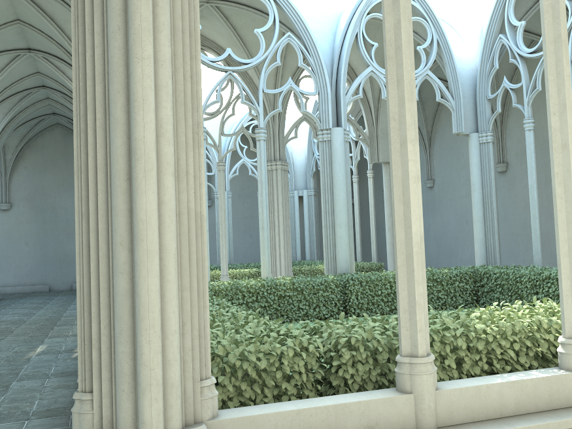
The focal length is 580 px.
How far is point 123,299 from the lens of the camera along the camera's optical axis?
298 cm

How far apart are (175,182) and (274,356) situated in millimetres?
1360

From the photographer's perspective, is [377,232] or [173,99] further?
[377,232]

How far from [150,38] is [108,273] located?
1.25 m

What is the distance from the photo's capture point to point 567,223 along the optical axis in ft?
13.3

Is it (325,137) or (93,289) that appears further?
(325,137)

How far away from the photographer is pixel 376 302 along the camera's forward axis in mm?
11700

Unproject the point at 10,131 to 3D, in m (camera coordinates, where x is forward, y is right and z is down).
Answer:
(22.93, -10.79, -3.24)

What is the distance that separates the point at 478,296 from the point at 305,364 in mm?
9507

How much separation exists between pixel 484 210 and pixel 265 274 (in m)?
5.52

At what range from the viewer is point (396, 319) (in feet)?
15.8

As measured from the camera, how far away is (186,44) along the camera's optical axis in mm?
3300

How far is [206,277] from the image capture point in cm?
332

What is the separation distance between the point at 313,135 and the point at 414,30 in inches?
178

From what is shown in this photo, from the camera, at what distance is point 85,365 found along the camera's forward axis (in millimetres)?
3071

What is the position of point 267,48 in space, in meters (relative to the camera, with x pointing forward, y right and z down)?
(16.14, -0.53, -4.63)

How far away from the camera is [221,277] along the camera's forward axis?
16.5 meters

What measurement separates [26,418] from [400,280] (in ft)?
13.2

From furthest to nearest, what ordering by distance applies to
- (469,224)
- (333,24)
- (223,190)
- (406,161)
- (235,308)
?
(469,224), (223,190), (333,24), (235,308), (406,161)

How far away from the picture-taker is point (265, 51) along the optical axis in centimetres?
1621

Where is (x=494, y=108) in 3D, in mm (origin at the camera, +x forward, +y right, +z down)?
(19397, 7026, -3578)

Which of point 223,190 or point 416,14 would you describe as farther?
point 223,190

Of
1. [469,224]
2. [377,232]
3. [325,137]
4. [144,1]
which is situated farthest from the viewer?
[377,232]
